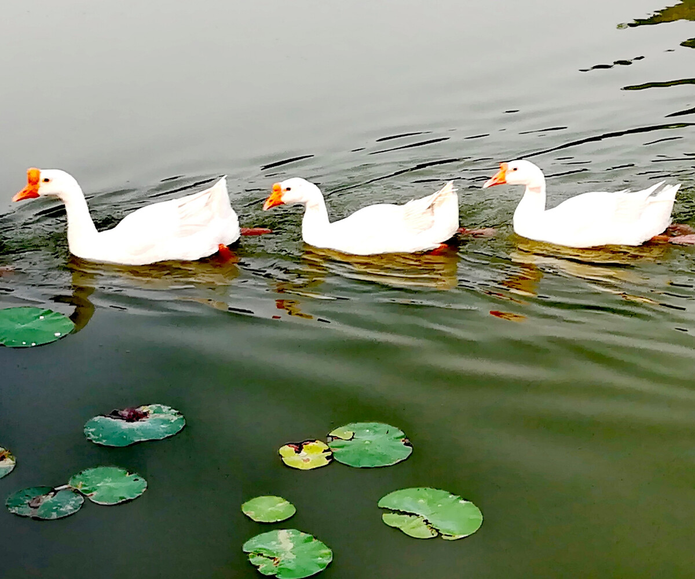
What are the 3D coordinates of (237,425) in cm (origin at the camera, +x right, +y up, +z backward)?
(-68, -84, -557)

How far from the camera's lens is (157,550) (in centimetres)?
454

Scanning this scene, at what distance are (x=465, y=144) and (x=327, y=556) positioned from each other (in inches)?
293

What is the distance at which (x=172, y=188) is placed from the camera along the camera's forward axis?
33.2ft

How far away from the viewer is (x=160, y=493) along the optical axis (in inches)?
195

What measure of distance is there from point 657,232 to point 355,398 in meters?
3.99

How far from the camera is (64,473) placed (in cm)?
511

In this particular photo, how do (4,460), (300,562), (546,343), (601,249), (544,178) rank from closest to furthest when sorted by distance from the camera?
(300,562)
(4,460)
(546,343)
(601,249)
(544,178)

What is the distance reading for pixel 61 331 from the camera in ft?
22.7

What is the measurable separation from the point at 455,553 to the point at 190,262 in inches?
188

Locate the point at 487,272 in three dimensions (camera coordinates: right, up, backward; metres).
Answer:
(1.24, 0.15, -7.96)

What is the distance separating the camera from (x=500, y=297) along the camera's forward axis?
24.1 ft

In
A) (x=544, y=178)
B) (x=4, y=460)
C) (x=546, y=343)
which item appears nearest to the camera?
(x=4, y=460)

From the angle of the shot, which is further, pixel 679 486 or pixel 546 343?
pixel 546 343

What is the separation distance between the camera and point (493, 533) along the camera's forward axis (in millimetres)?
4555

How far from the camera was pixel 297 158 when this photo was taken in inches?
426

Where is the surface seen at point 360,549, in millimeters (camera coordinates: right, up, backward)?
(65, -1294, -4484)

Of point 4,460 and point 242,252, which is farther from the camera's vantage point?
point 242,252

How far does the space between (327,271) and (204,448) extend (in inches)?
122

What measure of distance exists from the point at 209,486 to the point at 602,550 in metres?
2.10

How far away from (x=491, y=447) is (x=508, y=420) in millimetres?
306

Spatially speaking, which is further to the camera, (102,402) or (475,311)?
(475,311)

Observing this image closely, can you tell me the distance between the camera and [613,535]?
4516 millimetres
